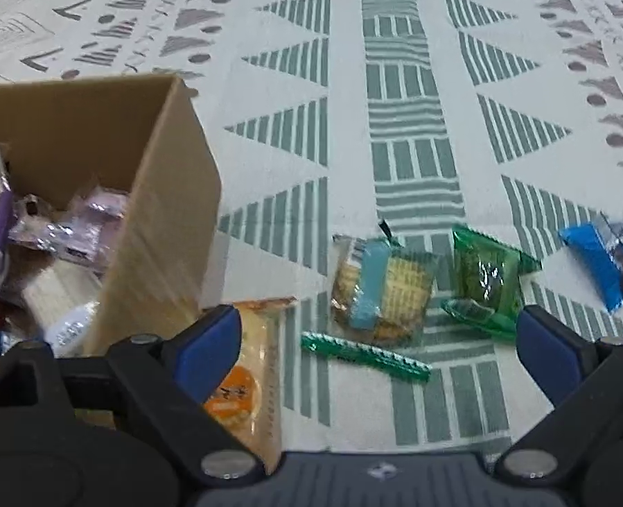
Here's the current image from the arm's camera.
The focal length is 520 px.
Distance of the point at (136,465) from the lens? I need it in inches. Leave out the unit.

2.5

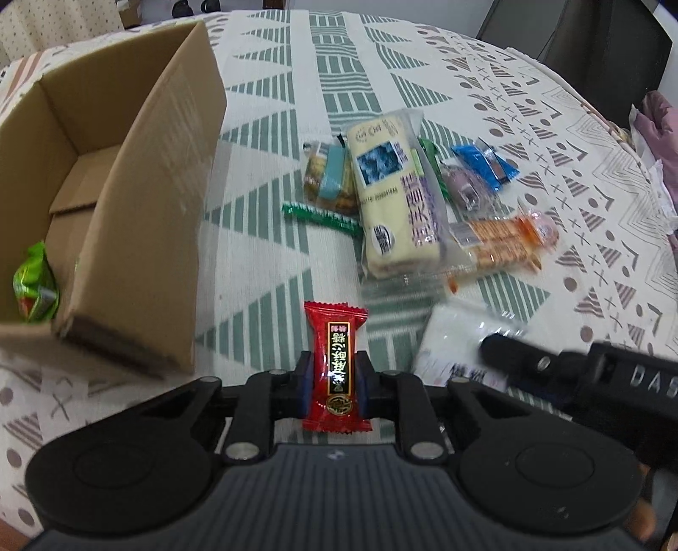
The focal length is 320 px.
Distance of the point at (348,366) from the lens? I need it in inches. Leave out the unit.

5.4

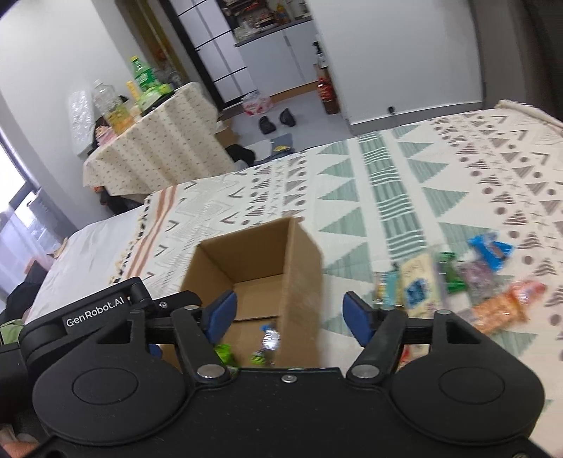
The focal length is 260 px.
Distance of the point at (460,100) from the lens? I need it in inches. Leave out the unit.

46.2

